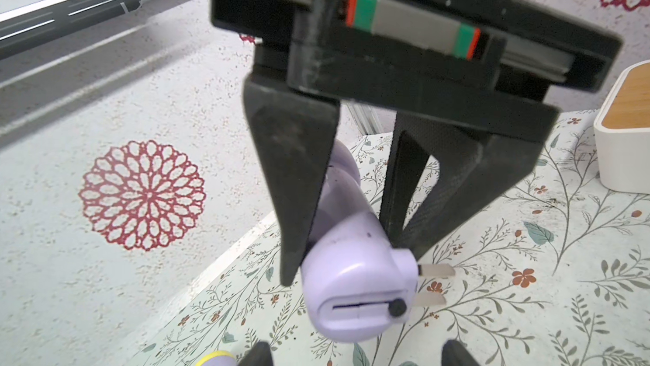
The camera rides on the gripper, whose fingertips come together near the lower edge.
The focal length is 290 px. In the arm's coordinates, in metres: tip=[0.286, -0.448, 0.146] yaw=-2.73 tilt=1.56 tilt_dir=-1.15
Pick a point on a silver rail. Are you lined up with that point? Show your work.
Silver rail: at (411, 23)
Spot straight below the gripper: (362, 354)
Offset right in the picture ≈ 0.049 m
Offset up in the picture ≈ 0.007 m
Picture right, in the arm's axes = (cos(yaw), sin(yaw)) = (cos(-2.73), sin(-2.73)) = (-0.916, -0.400)
Picture up, in the arm's axes = (-sin(yaw), cos(yaw)) = (0.400, -0.916)
Move = offset right · picture right + offset up · picture up = 0.049 · (-0.916, -0.400) + 0.007 · (0.400, -0.916) = (-0.042, -0.026) m
Target = tip + move = (0.286, -0.448) + (-0.042, -0.026) = (0.244, -0.474) m
Distance to move = √((-0.042)² + (-0.026)²) = 0.049 m
Lined up (within 0.02 m)? 0.049 ≥ 0.02, so no
